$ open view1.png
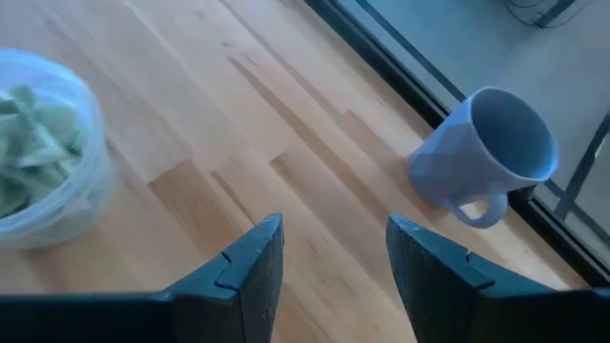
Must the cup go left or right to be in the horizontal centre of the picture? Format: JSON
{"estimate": "left"}
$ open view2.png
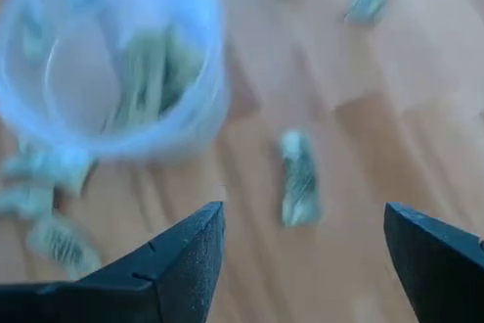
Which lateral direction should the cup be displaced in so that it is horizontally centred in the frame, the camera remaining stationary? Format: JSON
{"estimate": "right"}
